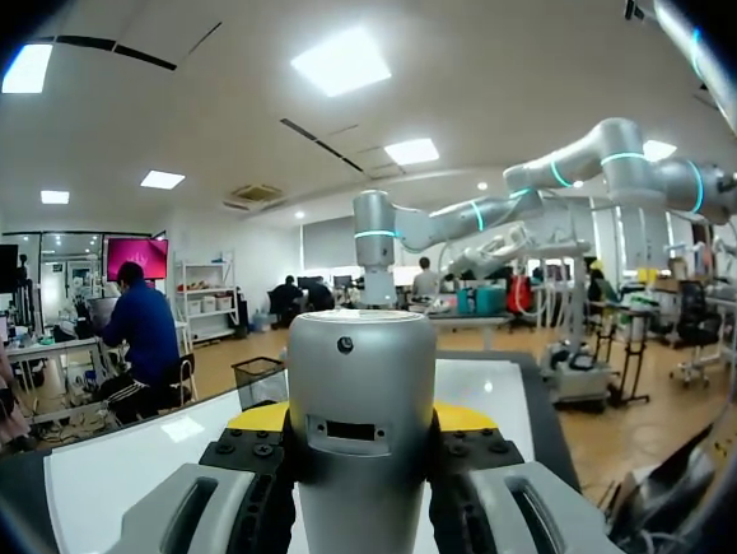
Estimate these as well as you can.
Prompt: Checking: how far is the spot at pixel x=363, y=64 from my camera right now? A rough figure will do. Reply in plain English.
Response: Its depth is about 1.5 m.

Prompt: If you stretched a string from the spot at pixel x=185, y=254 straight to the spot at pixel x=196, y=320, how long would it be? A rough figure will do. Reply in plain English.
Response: Roughly 1.2 m.

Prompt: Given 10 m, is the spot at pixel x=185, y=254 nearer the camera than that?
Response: Yes.

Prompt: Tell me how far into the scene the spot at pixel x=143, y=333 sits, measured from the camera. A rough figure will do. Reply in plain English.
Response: Looks like 1.1 m.

